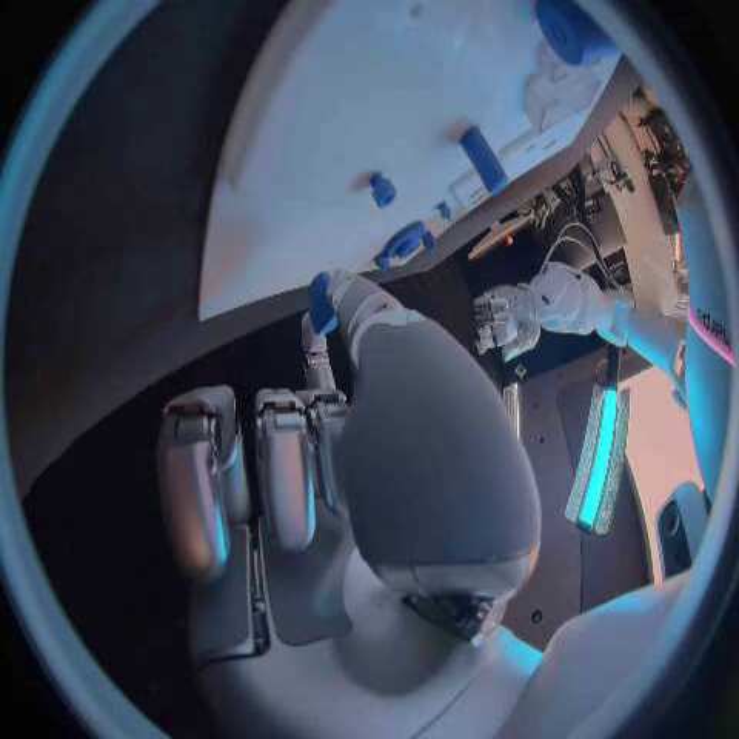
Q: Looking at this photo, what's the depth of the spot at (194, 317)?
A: 141 mm.
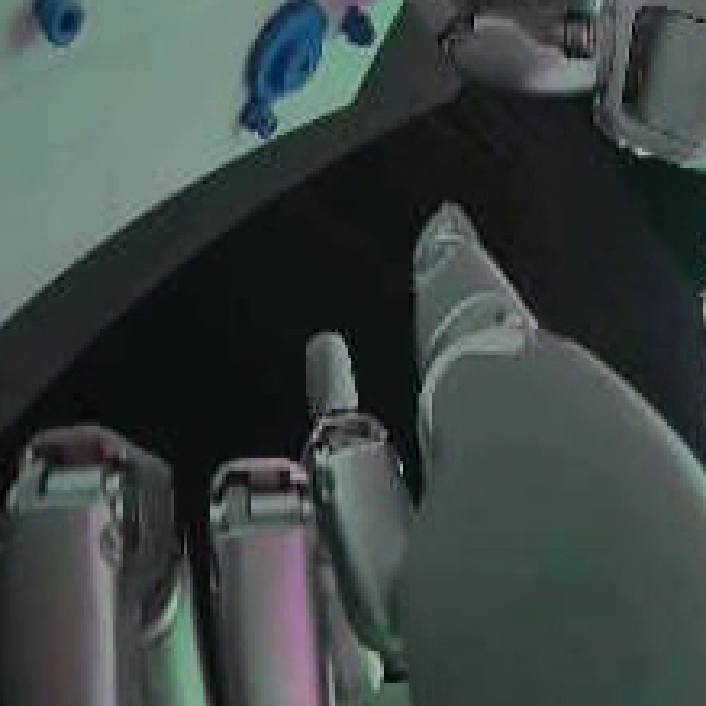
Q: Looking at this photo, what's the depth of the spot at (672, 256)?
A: 2067 mm.
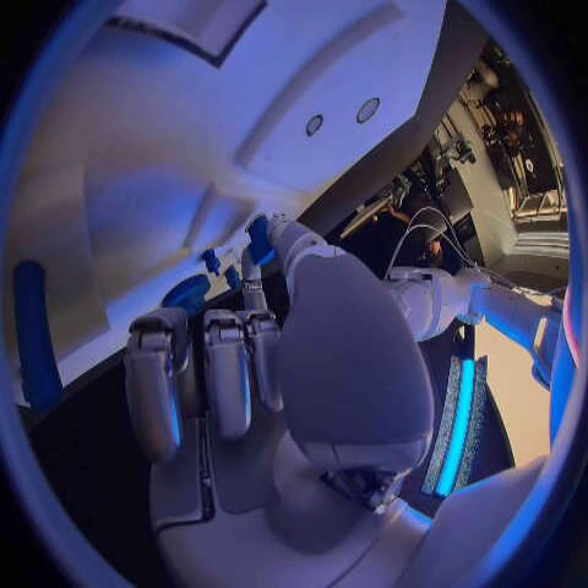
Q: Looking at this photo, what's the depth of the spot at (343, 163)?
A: 155 mm.
